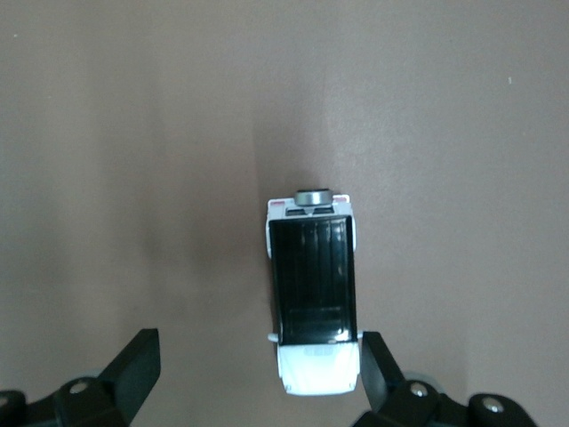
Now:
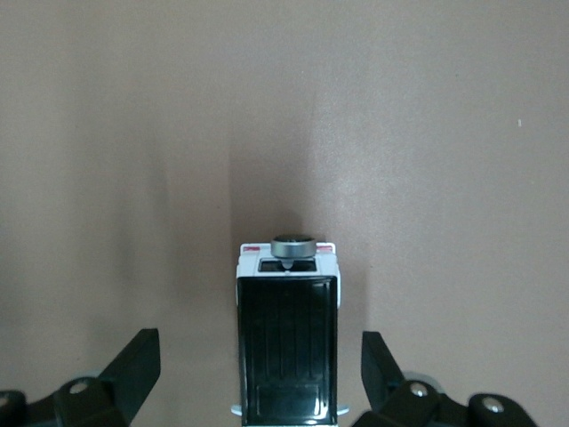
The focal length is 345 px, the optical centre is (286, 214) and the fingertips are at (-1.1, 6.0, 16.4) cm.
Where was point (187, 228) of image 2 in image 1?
[219, 191]
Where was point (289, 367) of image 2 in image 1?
[315, 293]
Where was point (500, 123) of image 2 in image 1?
[492, 81]
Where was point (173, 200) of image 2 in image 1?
[206, 168]
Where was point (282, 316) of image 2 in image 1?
[308, 250]
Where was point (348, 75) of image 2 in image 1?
[353, 48]
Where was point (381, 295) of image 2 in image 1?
[392, 241]
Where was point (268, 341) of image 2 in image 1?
[297, 272]
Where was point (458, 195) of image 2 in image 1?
[457, 149]
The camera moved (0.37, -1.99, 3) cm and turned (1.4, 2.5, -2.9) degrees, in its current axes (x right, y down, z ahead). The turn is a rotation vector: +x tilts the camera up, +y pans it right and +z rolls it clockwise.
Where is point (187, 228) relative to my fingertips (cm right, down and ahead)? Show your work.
Same point in image 1: (219, 191)
Lens distortion: small
Corrected for the turn = (219, 191) rotated by (-1.4, -2.5, 2.9) degrees = (204, 196)
Shift in y = 196 - 228 = -32 px
Pixels from centre = 196 - 214 = -18 px
Depth = (focal length · move down - pixels from centre · move ahead) / shift = (345 · (-1.99) - (-18) · 3) / (-32) = (-686.55 - (-54)) / (-32) = -632.55 / (-32) = 19.8 cm
Right of the camera = (x - centre x) · depth / focal length = (187 - 286) · 19.8 / 345 = -5.7 cm
Down from the camera = (y - centre y) · depth / focal length = (228 - 214) · 19.8 / 345 = 0.8 cm
Offset = (right, down, depth) - fingertips = (-5.7, 0.8, 19.8) - (-1.1, 6.0, 16.4) = (-4.6, -5.2, 3.4) cm
Between the fingers? no
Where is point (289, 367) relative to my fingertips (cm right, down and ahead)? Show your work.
Same point in image 1: (315, 293)
Lens distortion: small
Corrected for the turn = (315, 293) rotated by (-1.4, -2.5, 2.9) degrees = (296, 303)
Shift in y = 303 - 367 = -64 px
Pixels from centre = 303 - 214 = 89 px
Depth = (focal length · move down - pixels from centre · move ahead) / shift = (345 · (-1.99) - 89 · 3) / (-64) = (-686.55 - 267) / (-64) = -953.55 / (-64) = 14.9 cm
Right of the camera = (x - centre x) · depth / focal length = (289 - 286) · 14.9 / 345 = 0.1 cm
Down from the camera = (y - centre y) · depth / focal length = (367 - 214) · 14.9 / 345 = 6.6 cm
Offset = (right, down, depth) - fingertips = (0.1, 6.6, 14.9) - (-1.1, 6.0, 16.4) = (1.2, 0.6, -1.5) cm
Between the fingers? yes
